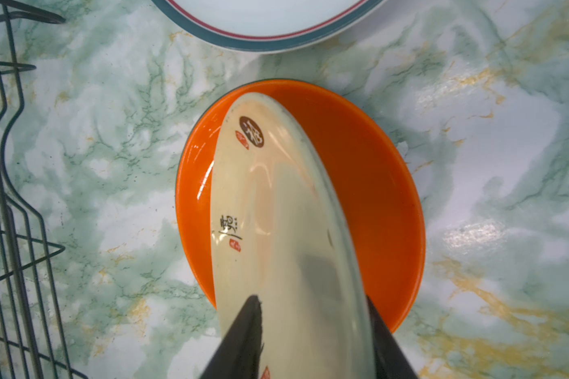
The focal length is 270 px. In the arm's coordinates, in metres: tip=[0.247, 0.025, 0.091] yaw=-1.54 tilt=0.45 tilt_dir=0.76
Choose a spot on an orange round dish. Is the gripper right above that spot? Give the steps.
Orange round dish: at (378, 192)
Spot straight below the gripper: (341, 221)
Gap right in the image ≈ 0.022 m
Gap up in the image ≈ 0.028 m
Image right, in the arm's axes = (cos(yaw), sin(yaw)) = (cos(-1.54), sin(-1.54)) = (0.031, -1.000)
Image up, in the arm's axes = (-sin(yaw), cos(yaw)) = (1.000, 0.031)
Move = gap right × image right + gap up × image up = 0.022 × (0.031, -1.000) + 0.028 × (1.000, 0.031) = (0.029, -0.021) m
New position = tip + move = (0.247, 0.025) + (0.029, -0.021) = (0.276, 0.004) m
Distance to move = √(0.029² + (-0.021)²) = 0.036 m
Lined up (within 0.02 m)? 0.036 ≥ 0.02, so no
